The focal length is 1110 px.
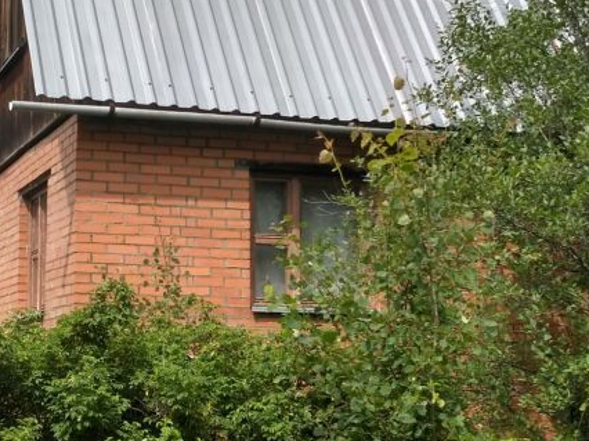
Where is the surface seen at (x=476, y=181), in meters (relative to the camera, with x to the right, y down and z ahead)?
(0.99, -0.21, 6.21)

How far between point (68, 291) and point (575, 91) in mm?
3655

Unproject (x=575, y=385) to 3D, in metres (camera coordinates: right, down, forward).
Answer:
(1.45, 0.86, 5.90)

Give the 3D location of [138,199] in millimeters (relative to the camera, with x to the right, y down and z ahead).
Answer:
(-1125, -150, 7922)

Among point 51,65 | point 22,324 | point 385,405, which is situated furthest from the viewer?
point 51,65

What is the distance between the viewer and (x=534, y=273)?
6.42 meters

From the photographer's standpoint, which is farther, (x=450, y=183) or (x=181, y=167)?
(x=181, y=167)

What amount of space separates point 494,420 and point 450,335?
2.55 ft

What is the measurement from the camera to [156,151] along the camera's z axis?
26.3ft

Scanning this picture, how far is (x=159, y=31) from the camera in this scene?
8124 millimetres

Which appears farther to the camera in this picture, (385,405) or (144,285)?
(144,285)

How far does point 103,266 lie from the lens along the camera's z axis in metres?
7.64

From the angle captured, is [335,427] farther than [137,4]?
No

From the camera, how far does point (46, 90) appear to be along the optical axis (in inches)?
289

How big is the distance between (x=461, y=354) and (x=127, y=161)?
3369mm

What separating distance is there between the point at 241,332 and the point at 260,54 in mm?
2831

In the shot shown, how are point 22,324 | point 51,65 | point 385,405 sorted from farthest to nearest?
point 51,65 > point 22,324 > point 385,405

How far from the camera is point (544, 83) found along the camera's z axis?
22.5 ft

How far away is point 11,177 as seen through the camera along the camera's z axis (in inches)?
395

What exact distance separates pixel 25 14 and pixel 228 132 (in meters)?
1.70

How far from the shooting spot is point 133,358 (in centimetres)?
578

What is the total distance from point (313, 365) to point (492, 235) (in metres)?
1.25

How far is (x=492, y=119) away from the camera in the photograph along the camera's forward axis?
6.91 meters
